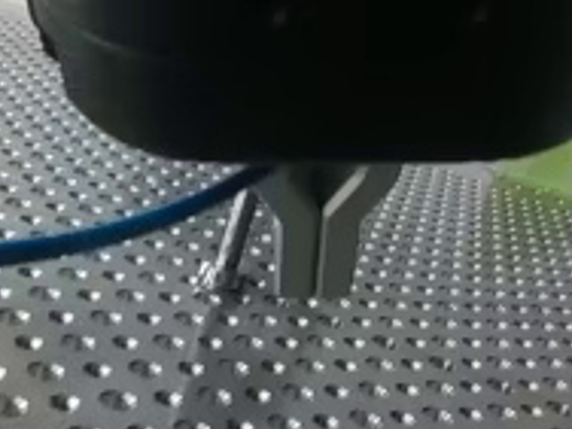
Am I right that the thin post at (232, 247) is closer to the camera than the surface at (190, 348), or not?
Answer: No
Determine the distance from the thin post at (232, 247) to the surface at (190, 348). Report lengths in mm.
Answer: 57 millimeters
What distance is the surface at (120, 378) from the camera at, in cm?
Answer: 23.6 centimeters
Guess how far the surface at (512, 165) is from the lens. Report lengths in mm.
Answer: 686 millimeters
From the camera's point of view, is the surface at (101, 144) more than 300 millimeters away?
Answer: Yes
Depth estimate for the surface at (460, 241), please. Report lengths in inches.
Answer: 18.5 inches
